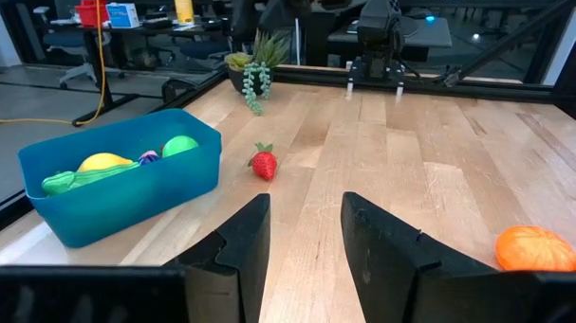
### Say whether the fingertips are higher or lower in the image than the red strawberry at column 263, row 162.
In the image, the fingertips appear lower than the red strawberry at column 263, row 162.

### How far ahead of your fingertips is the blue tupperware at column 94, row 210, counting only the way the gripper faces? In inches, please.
The blue tupperware at column 94, row 210 is 5.8 inches ahead.

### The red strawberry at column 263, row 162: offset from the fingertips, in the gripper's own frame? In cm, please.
Move 2.6 centimeters left, 8.1 centimeters down and 25.6 centimeters forward.

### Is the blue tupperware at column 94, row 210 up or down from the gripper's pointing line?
Move down.

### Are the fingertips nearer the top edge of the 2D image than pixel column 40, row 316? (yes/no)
Yes.

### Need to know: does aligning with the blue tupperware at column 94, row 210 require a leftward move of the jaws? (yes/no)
Yes

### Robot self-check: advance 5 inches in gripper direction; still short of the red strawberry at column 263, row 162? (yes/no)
Yes

